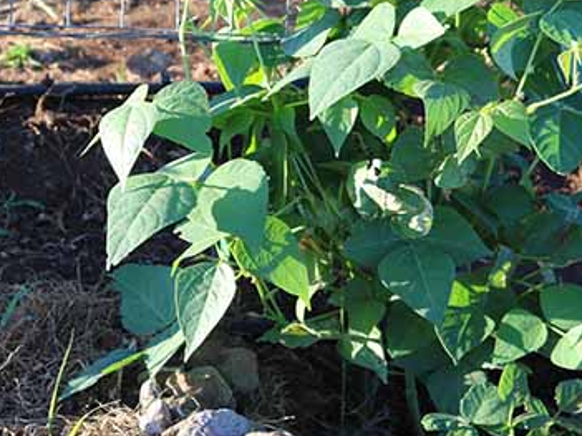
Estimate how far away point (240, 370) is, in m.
2.391
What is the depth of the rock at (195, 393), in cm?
228.9
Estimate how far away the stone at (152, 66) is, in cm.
316.6
